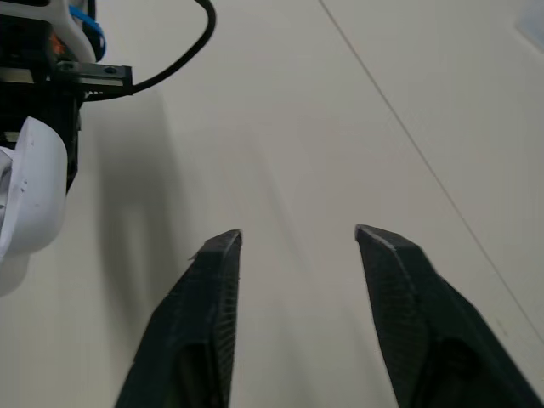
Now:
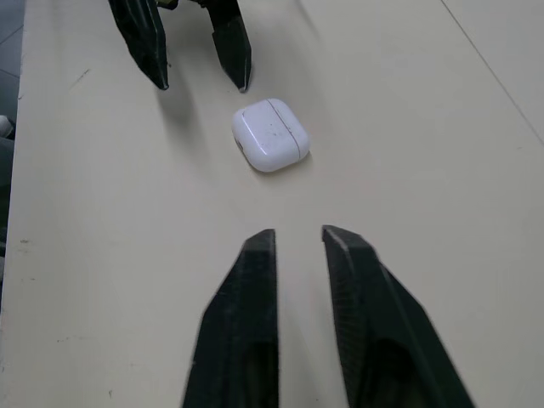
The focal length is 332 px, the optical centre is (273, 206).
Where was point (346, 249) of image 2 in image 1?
on the gripper
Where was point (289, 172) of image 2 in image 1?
hidden
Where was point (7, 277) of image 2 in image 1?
out of view
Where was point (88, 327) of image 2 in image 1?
out of view
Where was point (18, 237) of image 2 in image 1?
out of view
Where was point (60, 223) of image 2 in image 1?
out of view
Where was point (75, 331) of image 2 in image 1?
out of view
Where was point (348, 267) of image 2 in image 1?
on the gripper
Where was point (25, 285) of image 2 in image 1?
out of view
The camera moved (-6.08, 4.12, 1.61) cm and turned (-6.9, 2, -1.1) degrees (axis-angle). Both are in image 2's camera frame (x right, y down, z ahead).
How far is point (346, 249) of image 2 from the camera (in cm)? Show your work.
In image 1: it moves with the camera, so can't triangulate
Depth ≈ 7.8 cm
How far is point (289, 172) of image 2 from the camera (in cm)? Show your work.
In image 1: hidden, so can't triangulate
Depth ≈ 22.7 cm
